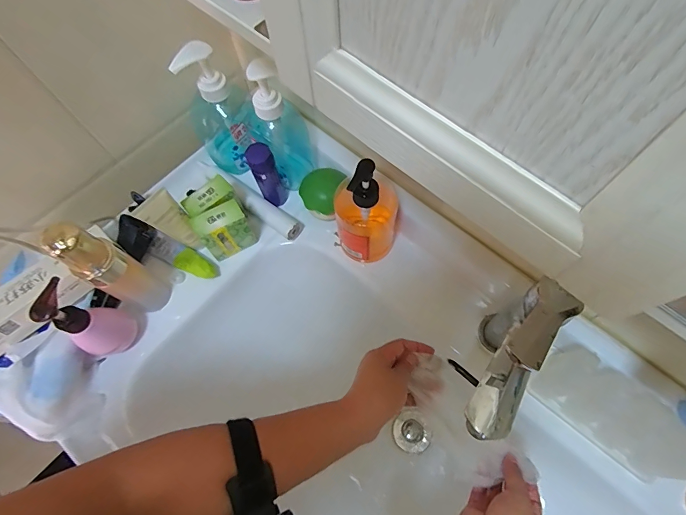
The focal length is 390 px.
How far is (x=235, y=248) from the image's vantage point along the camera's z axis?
0.526 m

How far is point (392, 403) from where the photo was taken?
0.389m

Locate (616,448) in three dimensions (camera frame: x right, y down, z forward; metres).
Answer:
(0.314, 0.218, 0.430)

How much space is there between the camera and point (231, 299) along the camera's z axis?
52.4 centimetres

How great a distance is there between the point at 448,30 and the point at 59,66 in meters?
0.521

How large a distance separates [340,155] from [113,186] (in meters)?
0.331

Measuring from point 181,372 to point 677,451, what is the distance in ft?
1.831

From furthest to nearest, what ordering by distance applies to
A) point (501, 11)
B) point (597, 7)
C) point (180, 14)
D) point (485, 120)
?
point (180, 14)
point (485, 120)
point (501, 11)
point (597, 7)

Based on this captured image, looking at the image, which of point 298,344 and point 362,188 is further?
point 298,344

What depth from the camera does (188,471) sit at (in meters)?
0.300

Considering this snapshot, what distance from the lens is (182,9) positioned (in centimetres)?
51.1

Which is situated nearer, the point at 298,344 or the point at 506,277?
the point at 506,277

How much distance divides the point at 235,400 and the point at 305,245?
224mm

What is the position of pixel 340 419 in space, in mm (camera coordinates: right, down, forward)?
(-2, 150, 361)

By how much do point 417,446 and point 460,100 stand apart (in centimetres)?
53.4

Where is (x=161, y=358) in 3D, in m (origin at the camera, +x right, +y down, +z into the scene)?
(-0.226, 0.127, 0.500)

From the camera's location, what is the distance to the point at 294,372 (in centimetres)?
53.4

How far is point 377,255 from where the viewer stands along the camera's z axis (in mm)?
516

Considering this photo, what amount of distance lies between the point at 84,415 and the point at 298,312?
271 millimetres

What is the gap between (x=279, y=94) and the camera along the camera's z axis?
0.457 metres

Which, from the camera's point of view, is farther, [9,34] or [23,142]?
[23,142]

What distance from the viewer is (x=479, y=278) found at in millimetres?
493

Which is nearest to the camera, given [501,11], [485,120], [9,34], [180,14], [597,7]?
[597,7]
